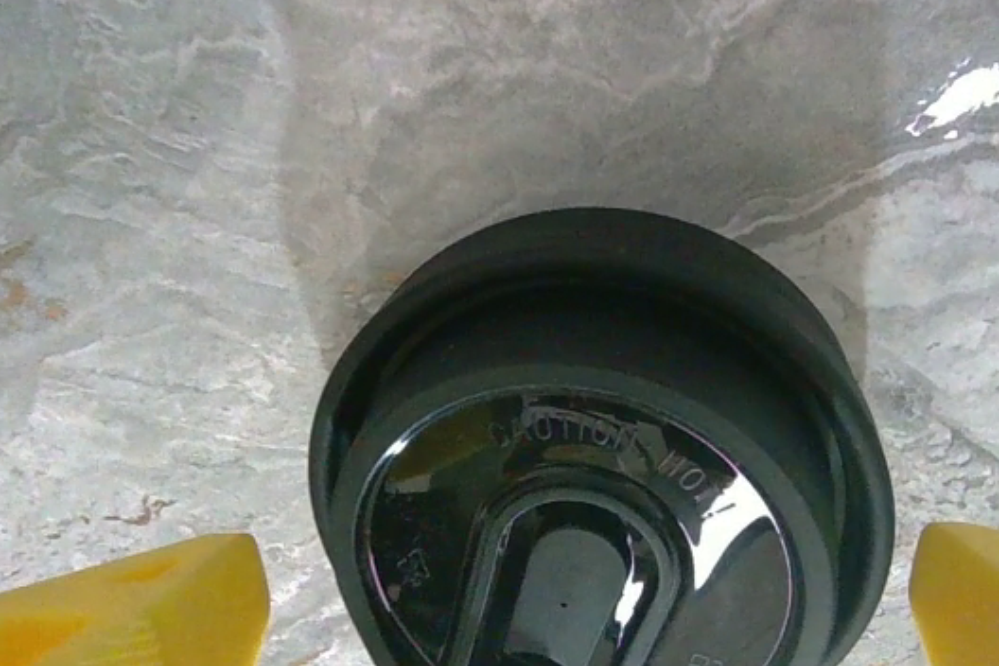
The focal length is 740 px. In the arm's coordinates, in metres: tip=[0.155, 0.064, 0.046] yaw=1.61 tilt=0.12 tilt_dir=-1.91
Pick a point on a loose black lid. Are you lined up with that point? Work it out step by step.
Loose black lid: pixel (598, 492)
Where the gripper would land: (592, 542)
Offset right in the picture ≈ 0.001 m
Offset up in the picture ≈ 0.008 m
Picture right, in the arm's axes = (cos(yaw), sin(yaw)) = (cos(1.61), sin(1.61)) = (-0.039, 0.999)
Picture up, in the arm's axes = (-sin(yaw), cos(yaw)) = (-0.999, -0.039)
Move = offset right · picture right + offset up · picture up = 0.001 · (-0.039, 0.999) + 0.008 · (-0.999, -0.039) = (-0.008, 0.001) m
New position = tip + move = (0.155, 0.064) + (-0.008, 0.001) = (0.147, 0.065) m
Length of the move = √((-0.008)² + 0.001²) = 0.008 m
Lined up (within 0.02 m)? 0.008 < 0.02, so yes
